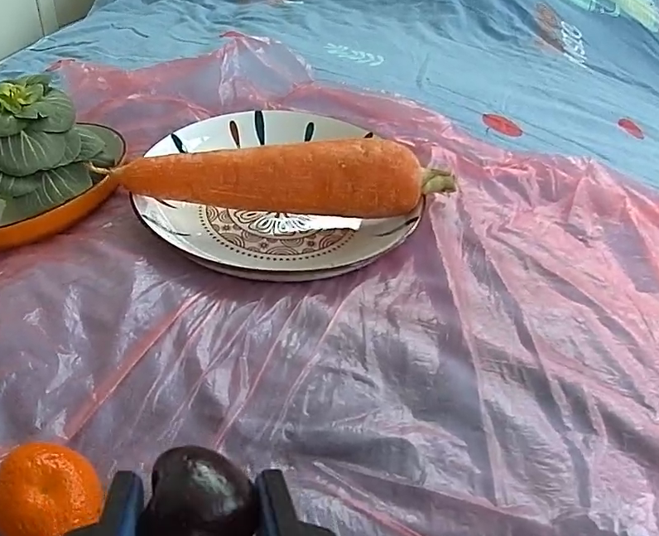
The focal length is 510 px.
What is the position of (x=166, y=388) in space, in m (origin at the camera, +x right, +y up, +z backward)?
(-0.072, -0.053, -0.213)

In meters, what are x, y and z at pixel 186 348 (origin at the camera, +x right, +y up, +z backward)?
(-0.067, -0.038, -0.231)

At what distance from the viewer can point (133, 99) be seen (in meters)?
0.415

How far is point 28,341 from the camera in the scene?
21.8cm

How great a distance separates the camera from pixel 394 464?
7.58 inches

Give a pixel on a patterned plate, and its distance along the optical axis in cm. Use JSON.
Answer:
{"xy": [278, 245], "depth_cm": 28.8}

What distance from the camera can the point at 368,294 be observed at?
272 millimetres

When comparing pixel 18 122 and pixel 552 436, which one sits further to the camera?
pixel 18 122

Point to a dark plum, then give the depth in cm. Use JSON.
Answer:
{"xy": [199, 510], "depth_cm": 9.7}

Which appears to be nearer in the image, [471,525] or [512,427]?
[471,525]

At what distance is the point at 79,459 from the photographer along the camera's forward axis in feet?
0.520

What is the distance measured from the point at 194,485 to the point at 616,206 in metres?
0.374

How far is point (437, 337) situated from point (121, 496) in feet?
0.593

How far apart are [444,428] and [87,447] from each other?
152mm

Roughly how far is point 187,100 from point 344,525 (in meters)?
0.371

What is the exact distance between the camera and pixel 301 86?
45.2cm

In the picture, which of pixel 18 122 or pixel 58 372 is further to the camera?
pixel 18 122

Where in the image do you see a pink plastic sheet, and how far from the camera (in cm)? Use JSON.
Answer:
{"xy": [502, 378], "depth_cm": 22.5}

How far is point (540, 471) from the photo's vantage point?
0.189m

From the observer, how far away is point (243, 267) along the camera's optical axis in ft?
0.873

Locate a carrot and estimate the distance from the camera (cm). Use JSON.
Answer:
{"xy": [278, 175], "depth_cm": 29.5}
